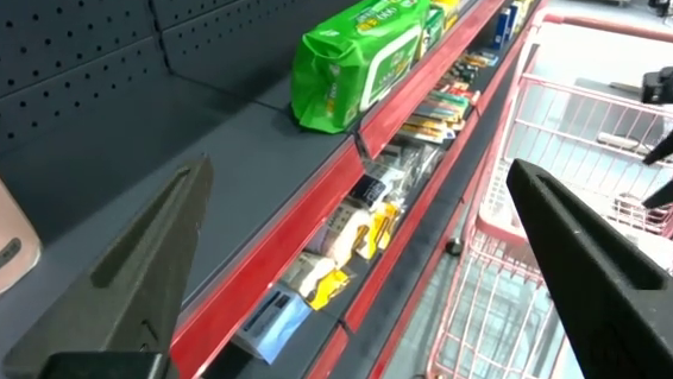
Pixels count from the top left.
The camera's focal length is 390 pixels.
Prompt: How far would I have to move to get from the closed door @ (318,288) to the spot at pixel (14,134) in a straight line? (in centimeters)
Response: I don't see any closed door in this image.

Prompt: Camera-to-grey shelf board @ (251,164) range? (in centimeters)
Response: 39.6 centimetres.

